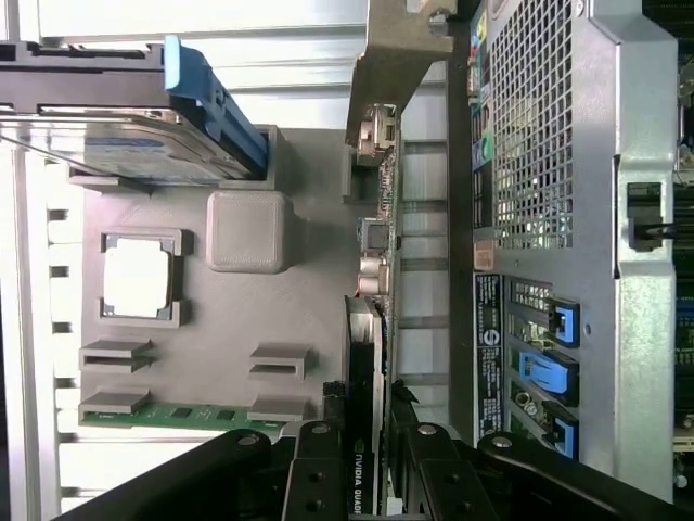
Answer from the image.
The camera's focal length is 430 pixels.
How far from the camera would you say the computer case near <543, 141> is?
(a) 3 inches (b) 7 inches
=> b
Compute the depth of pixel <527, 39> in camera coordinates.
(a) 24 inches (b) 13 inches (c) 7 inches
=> c
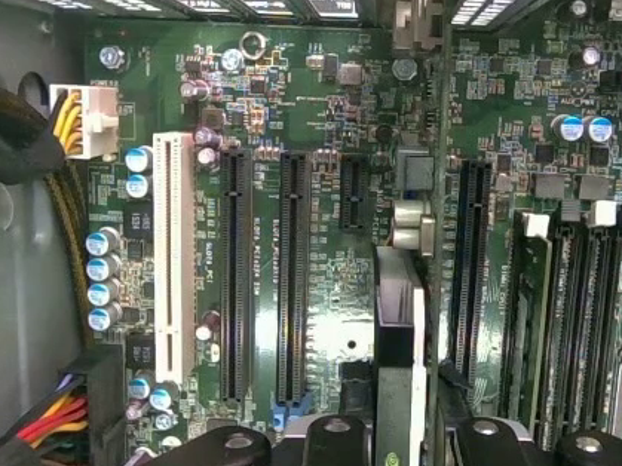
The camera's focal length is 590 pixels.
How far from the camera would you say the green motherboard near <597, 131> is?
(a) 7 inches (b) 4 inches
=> a
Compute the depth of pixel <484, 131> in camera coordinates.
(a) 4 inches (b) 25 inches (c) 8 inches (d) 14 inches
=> c
